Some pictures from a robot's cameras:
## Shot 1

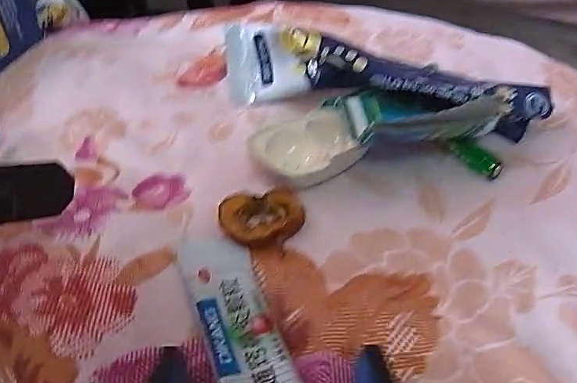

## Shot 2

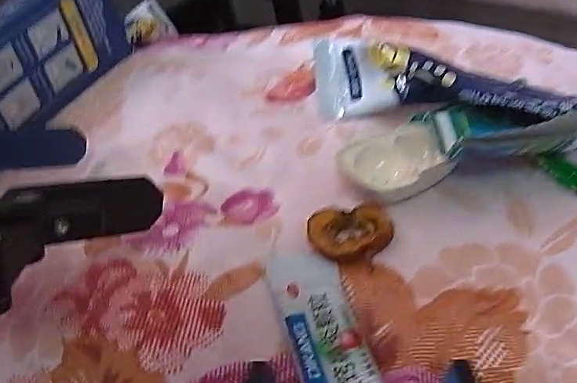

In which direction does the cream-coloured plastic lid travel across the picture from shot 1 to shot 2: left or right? right
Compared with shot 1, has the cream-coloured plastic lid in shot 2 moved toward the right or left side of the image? right
